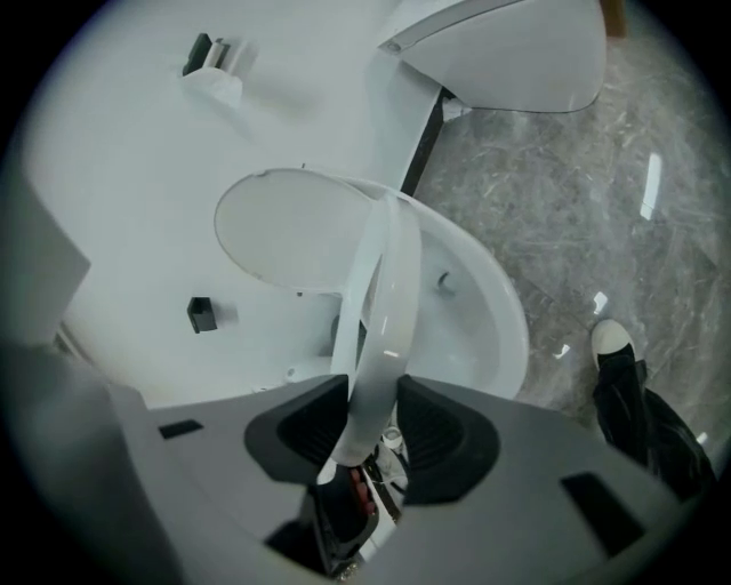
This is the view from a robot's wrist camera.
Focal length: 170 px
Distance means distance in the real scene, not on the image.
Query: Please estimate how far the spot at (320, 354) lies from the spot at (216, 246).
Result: 113.0 centimeters.
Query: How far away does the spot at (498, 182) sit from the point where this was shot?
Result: 49.6 centimeters.
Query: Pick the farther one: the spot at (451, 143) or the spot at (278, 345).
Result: The spot at (278, 345).
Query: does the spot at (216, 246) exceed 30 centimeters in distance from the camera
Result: Yes.
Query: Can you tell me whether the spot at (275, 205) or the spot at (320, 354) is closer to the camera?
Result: The spot at (275, 205).
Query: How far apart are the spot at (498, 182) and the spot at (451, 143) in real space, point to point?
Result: 35.1 centimeters.
